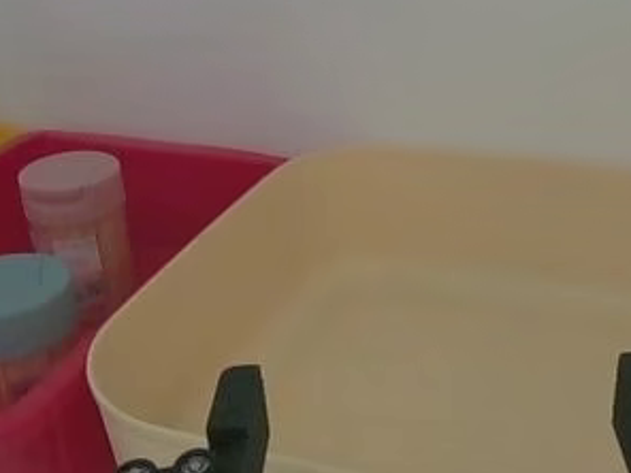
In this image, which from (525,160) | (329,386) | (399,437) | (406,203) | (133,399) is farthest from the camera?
(406,203)

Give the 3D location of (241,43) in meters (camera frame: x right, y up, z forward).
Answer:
(-0.042, 0.111, 0.485)

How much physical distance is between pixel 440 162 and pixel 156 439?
9.83 inches

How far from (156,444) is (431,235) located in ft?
0.820

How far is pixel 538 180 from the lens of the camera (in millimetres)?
441

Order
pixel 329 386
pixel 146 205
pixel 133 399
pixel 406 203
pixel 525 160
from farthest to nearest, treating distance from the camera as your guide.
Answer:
pixel 146 205 → pixel 406 203 → pixel 525 160 → pixel 329 386 → pixel 133 399

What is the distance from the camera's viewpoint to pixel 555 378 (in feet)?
1.309

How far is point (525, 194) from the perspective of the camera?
0.448 meters

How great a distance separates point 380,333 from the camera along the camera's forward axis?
0.439 meters

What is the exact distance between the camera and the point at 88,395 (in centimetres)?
31.7

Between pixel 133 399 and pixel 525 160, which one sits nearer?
pixel 133 399

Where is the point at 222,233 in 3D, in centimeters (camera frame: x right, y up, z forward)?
(-4.2, 0.2, 39.2)

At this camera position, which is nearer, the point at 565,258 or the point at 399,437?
the point at 399,437

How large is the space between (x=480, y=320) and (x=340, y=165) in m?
0.116

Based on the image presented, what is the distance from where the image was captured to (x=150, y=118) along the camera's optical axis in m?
0.533

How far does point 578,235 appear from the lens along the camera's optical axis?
446mm

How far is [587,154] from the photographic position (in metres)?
0.431

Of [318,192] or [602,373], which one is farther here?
[318,192]

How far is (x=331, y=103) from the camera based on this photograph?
481 millimetres

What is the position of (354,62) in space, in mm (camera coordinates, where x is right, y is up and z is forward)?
(22, 97, 463)

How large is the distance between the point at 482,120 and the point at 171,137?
0.200 meters

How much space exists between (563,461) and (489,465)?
0.105ft

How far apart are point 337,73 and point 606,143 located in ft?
0.501
